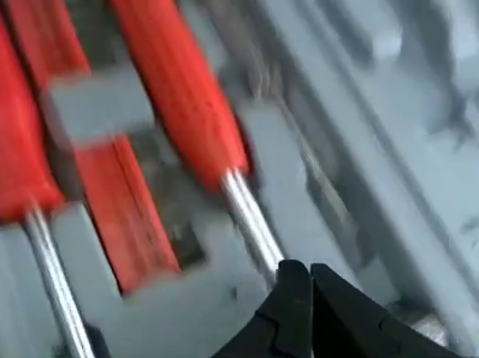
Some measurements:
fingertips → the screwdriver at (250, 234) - 2.3 centimeters.
